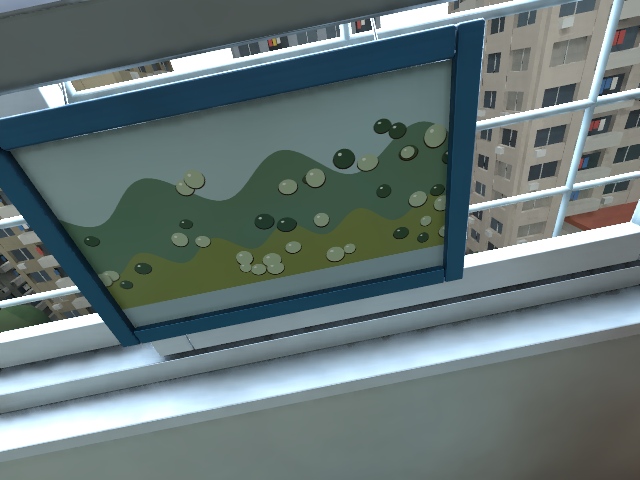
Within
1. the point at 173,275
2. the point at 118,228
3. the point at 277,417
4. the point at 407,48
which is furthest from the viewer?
the point at 277,417

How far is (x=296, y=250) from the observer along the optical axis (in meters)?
0.239

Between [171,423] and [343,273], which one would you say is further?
[171,423]

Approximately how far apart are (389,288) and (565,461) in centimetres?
57.4

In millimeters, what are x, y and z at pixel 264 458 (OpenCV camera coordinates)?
(-80, 315, 405)

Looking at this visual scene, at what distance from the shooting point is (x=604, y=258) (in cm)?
34.1

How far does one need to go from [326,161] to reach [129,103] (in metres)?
0.129

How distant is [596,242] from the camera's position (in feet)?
1.077

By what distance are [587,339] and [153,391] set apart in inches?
20.62

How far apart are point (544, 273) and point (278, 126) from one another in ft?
1.181

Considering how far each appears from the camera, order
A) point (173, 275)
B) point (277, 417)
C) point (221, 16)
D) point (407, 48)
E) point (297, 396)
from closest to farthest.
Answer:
point (221, 16)
point (407, 48)
point (173, 275)
point (297, 396)
point (277, 417)

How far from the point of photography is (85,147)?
0.186 metres

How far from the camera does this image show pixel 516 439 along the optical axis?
448 mm

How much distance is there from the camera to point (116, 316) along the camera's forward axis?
247 millimetres

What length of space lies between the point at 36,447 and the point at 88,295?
0.823 ft

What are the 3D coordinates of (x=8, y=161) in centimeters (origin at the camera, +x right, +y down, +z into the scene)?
(-20.2, -5.1, 18.2)

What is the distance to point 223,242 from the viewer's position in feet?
0.752

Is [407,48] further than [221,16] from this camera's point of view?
Yes

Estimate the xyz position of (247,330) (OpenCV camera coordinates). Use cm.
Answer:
(-8.9, 11.1, 34.4)

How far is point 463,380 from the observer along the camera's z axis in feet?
1.176

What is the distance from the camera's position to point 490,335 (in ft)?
1.104

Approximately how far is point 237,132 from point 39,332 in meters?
0.407

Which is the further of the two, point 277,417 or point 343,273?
point 277,417
